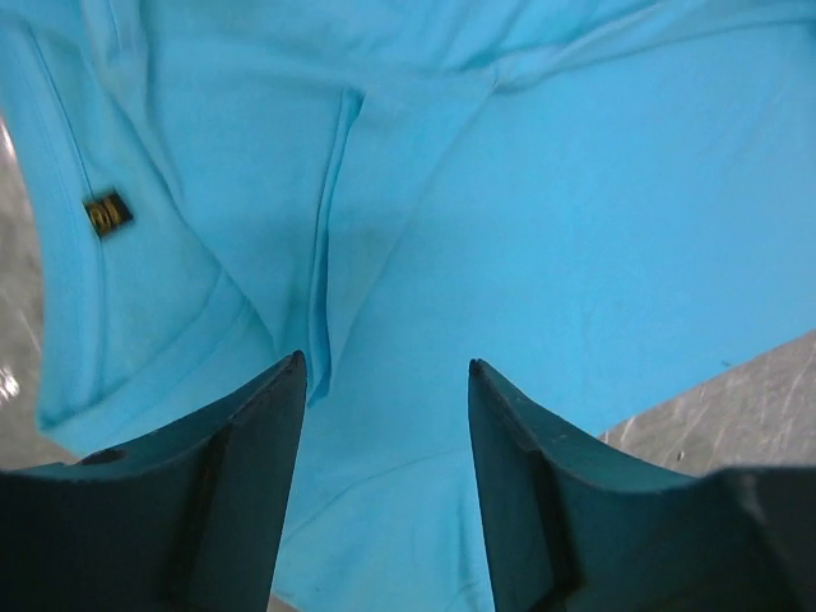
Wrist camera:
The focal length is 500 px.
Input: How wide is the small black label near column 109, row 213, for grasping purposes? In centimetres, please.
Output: approximately 1.5 cm
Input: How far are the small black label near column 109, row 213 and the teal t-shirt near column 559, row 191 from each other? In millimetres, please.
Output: approximately 250 mm
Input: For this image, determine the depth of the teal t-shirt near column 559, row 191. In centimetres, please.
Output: approximately 31.6 cm
